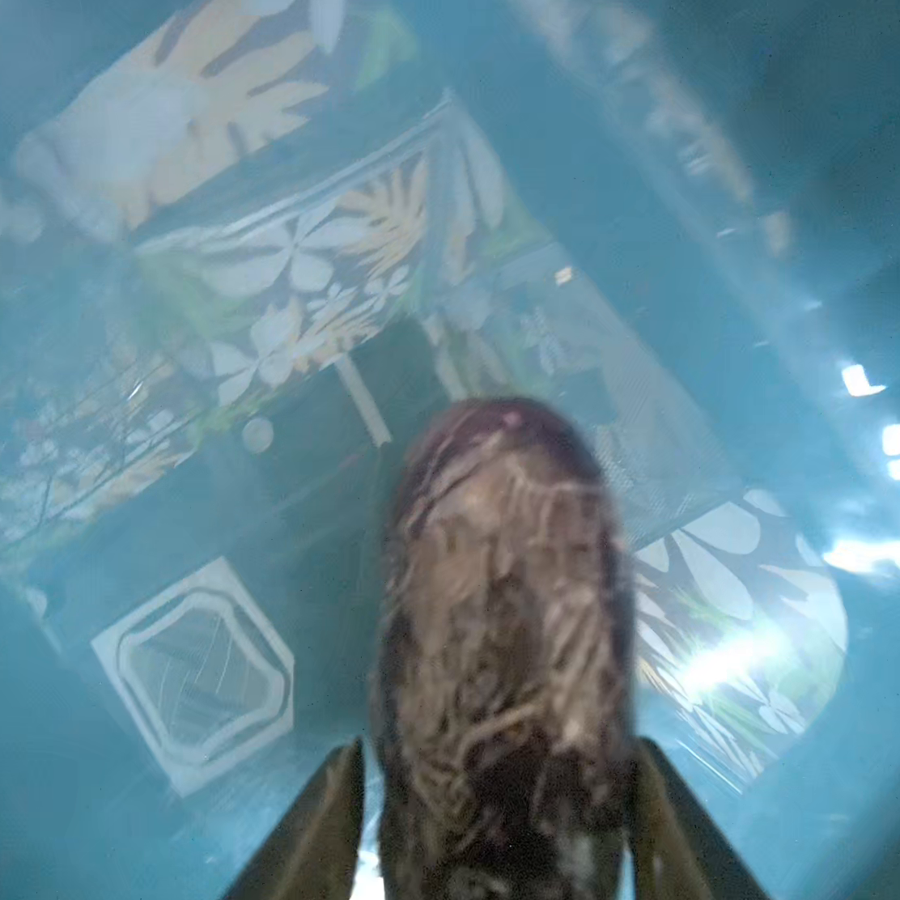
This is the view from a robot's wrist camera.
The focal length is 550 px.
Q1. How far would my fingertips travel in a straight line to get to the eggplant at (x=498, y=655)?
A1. 33 mm

